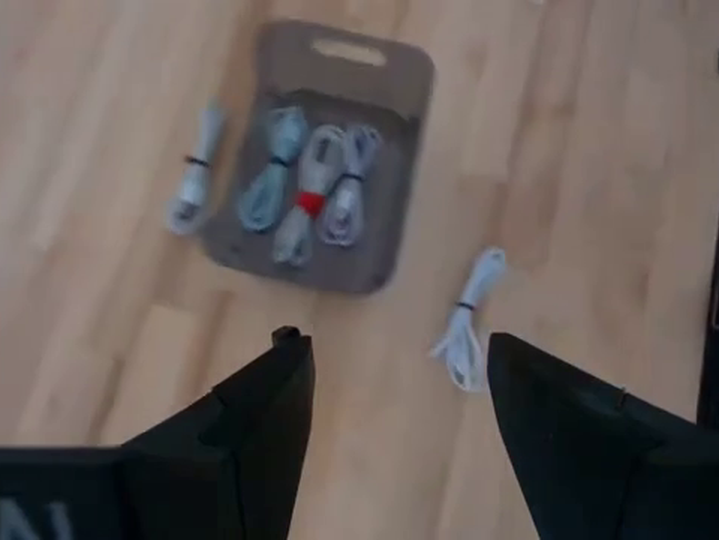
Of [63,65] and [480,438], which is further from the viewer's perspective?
[63,65]

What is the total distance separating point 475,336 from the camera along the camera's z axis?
1.378 ft

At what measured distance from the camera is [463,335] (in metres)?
0.415

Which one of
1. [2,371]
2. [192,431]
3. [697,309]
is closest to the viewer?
[192,431]

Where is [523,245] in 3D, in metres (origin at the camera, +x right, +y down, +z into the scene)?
(0.150, -0.022, 0.440)

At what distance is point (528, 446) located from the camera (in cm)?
8.6

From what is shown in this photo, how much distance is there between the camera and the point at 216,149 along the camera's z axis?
0.440 meters

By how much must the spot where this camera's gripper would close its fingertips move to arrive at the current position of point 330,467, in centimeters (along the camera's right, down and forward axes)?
(-3.5, 14.0, 28.3)

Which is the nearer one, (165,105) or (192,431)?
(192,431)

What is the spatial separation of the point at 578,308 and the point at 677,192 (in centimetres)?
15.6

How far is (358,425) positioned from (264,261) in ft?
0.524

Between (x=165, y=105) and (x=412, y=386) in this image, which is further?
(x=165, y=105)

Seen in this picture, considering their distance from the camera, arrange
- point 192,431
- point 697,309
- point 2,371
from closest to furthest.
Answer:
point 192,431, point 2,371, point 697,309

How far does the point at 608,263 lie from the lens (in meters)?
0.441

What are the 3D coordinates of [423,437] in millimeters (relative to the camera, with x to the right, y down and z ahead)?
(53, 139, 402)

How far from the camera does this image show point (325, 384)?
0.405 meters

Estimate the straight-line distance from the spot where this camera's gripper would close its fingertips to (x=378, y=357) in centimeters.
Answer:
30.8

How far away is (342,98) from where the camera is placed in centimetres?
43.8

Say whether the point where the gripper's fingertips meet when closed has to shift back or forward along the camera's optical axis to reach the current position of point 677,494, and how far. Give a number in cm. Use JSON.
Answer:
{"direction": "back", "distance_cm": 5.7}

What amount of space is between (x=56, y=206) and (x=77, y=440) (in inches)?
7.81

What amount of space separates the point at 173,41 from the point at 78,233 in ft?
0.656

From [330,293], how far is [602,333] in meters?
0.246

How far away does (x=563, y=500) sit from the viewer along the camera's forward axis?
0.245 feet

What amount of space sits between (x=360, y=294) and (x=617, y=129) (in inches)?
11.84

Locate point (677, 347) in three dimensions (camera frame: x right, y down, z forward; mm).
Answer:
(288, 70, 430)

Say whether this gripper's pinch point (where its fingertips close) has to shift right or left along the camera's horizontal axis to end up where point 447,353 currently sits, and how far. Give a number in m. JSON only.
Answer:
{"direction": "right", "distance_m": 0.064}

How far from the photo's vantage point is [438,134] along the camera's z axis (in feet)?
1.496
